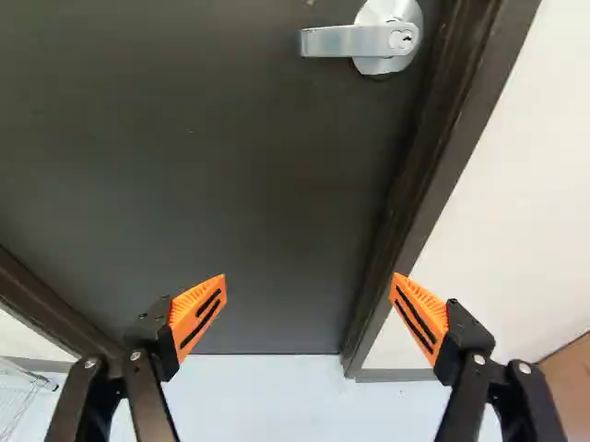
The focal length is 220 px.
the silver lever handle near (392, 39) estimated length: 11.7 cm.
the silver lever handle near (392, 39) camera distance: 21.4 cm.
